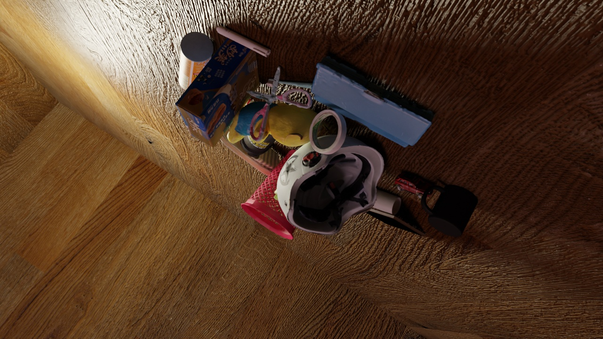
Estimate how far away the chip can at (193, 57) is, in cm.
109.5
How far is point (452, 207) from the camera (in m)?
0.919
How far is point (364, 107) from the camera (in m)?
0.825
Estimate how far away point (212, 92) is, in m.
0.936
